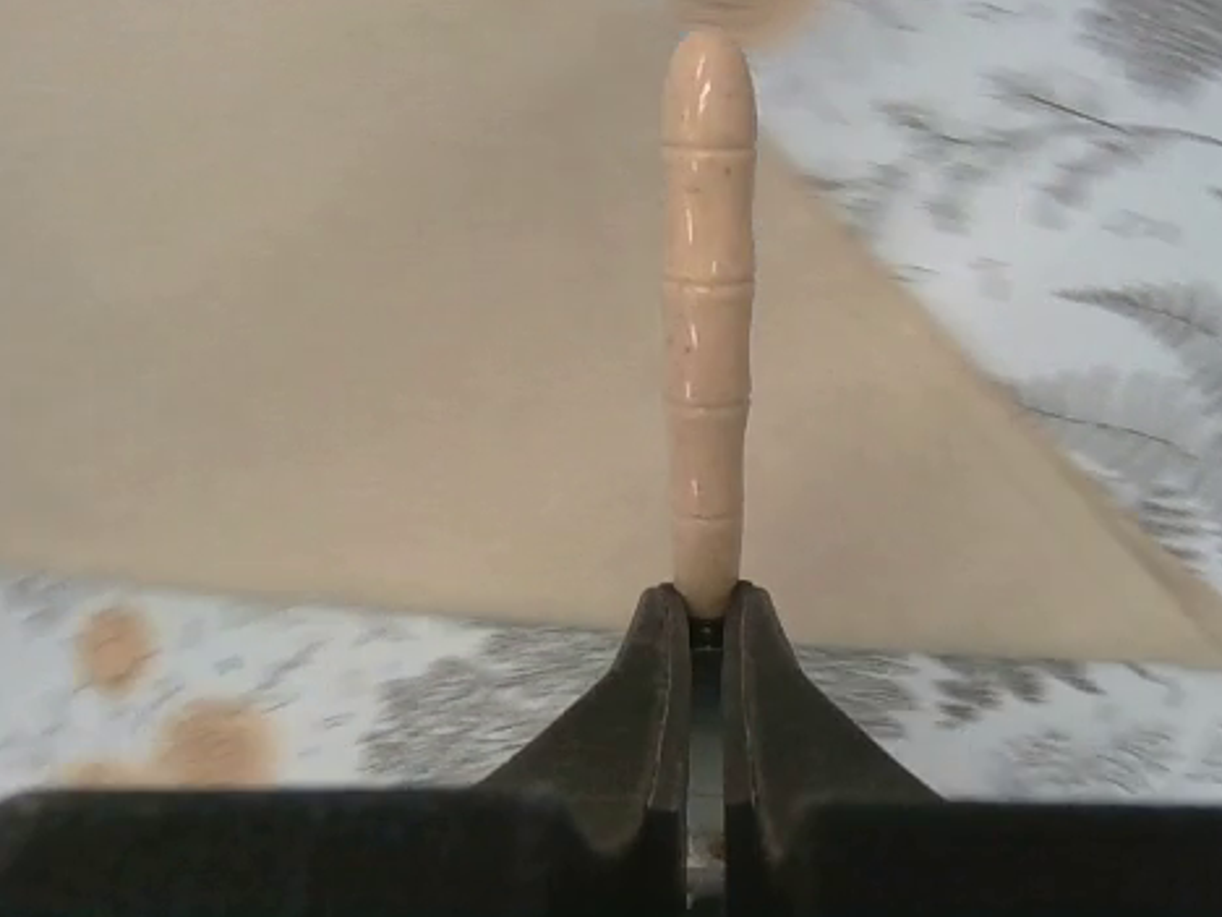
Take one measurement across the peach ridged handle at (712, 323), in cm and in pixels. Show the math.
Real size ~ 1.0 cm
Edge pixels: (664, 323), (748, 323)
Size in pixels = 748 - 664 = 84 px
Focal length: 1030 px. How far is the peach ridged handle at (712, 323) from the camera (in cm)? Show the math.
Depth = focal length * real size / size in pixels = 1030 * 1.0 / 84 = 12.3 cm
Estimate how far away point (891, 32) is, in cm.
24.0
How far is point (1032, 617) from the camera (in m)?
0.254
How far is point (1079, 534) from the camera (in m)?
0.251
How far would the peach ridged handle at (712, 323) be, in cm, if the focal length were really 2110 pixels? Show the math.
Depth = focal length * real size / size in pixels = 2110 * 1.0 / 84 = 25.1 cm
